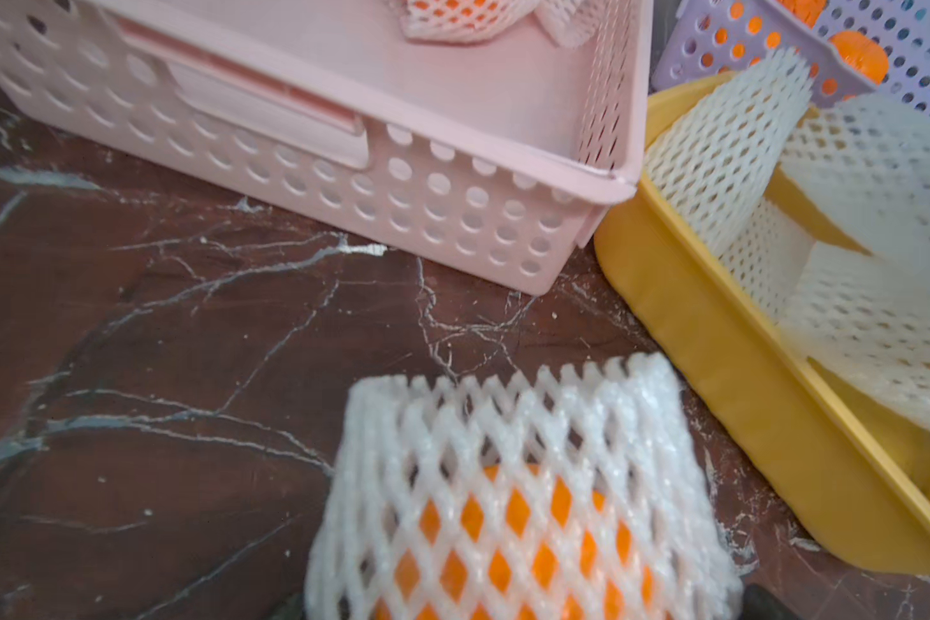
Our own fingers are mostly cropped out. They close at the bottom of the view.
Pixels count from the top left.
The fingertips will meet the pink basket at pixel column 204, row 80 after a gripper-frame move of 10.5 cm left, 10.2 cm up and 10.2 cm forward.
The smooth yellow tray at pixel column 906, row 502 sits 14.6 cm from the gripper's fingertips.
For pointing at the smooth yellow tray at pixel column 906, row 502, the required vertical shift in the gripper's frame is down.
